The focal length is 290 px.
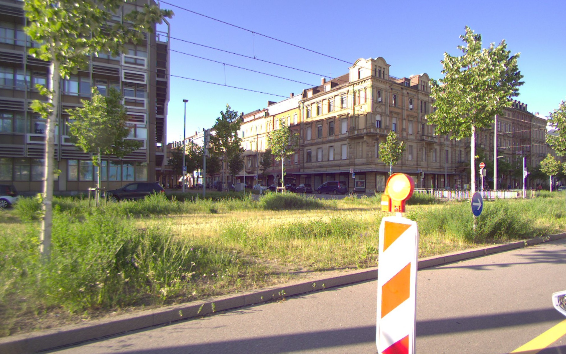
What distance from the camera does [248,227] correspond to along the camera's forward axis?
7.40 meters

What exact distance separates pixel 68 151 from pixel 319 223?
29.6 m

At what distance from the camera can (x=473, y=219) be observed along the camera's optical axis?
7.31 m

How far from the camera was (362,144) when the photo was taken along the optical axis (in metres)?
43.3

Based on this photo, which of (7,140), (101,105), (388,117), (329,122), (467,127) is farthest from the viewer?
(329,122)

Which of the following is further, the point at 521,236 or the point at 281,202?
the point at 281,202

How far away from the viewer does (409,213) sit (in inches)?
358

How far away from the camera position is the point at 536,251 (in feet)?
20.3

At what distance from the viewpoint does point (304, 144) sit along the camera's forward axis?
176 ft

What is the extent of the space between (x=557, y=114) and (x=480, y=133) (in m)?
54.8

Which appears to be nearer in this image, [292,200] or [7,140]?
[292,200]

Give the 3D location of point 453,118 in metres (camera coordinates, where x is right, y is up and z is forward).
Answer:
(5.24, 1.82, 9.03)

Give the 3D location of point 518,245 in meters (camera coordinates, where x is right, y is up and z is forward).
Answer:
(5.40, -1.48, 6.73)

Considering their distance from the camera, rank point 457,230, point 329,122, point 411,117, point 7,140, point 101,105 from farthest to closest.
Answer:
point 329,122, point 411,117, point 7,140, point 101,105, point 457,230

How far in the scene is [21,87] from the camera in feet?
88.9

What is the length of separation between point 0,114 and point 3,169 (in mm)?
4799

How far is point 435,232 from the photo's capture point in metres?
7.30

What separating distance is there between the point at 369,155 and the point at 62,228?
134 ft

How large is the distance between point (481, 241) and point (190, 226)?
752 cm

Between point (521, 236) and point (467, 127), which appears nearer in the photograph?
point (521, 236)

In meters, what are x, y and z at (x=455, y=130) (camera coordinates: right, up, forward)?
(5.34, 1.47, 9.11)

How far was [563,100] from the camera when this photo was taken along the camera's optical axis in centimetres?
1396

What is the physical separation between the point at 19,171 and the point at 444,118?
35015 mm
